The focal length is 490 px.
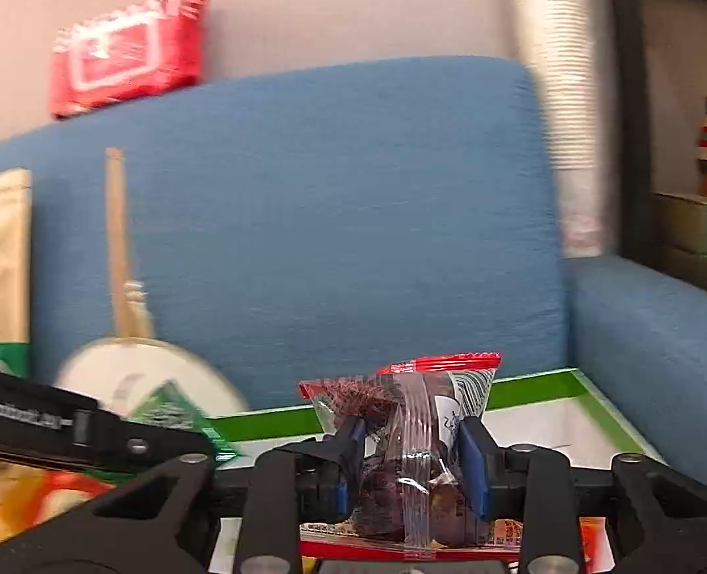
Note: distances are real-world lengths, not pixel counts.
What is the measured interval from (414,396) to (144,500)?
8.1 centimetres

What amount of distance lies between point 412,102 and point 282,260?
0.524 feet

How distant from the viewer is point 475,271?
34.7cm

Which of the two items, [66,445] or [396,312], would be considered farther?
[396,312]

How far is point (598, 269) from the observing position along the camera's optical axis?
14.15 inches

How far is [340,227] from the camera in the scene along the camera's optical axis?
14.09 inches

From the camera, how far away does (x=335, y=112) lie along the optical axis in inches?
14.63

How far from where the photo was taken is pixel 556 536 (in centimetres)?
6.0

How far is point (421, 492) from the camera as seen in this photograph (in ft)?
0.392

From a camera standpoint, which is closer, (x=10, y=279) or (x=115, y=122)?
(x=10, y=279)

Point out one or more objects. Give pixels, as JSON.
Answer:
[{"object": "green packet", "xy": [181, 416]}]

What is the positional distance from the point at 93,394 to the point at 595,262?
1.425 feet

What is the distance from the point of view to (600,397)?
0.284 meters

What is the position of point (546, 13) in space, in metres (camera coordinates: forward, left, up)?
(0.356, -0.160, 0.243)

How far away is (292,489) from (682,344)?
244mm

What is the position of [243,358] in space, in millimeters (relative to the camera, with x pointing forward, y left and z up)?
(355, 82, -52)

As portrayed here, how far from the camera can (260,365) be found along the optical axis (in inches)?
13.94

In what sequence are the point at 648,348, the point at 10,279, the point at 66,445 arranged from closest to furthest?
the point at 66,445
the point at 648,348
the point at 10,279
